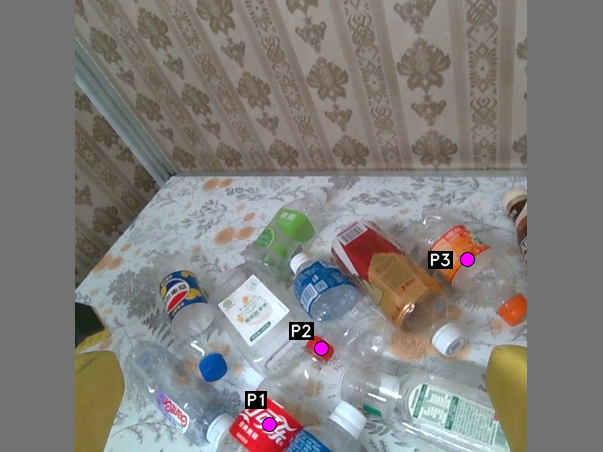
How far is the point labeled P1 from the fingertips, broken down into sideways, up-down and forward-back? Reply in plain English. To bring the fingertips to the point labeled P1, the gripper must move 1.1 inches to the left, 9.4 inches down and 6.3 inches forward.
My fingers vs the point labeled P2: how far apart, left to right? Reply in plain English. Measured sideways from the fingers, the position of the point labeled P2 is 0.9 inches to the right.
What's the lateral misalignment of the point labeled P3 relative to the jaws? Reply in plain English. Centering the tool tip on the point labeled P3 calls for a sideways translation of 7.1 inches to the right.
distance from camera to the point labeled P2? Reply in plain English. The point labeled P2 has a depth from the camera of 15.4 inches.
